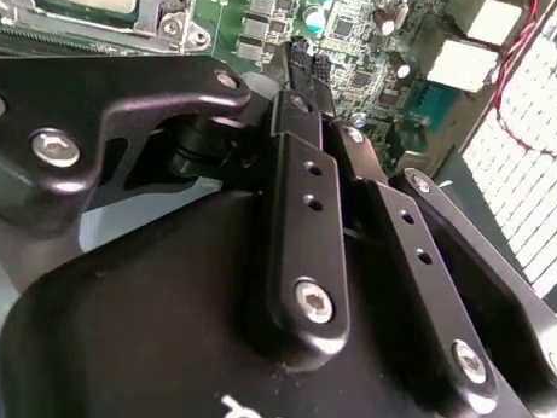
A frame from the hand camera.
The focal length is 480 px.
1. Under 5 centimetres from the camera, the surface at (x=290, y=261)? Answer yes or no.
no
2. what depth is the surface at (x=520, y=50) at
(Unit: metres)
Approximately 0.177 metres.
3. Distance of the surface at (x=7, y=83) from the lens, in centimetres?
7.8 centimetres from the camera.
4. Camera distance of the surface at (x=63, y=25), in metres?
0.194 metres or so.
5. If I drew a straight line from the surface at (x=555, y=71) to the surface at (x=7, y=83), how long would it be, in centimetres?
Around 16.2 centimetres, point to point.
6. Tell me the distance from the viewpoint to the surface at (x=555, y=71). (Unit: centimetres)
Its depth is about 15.9 centimetres.
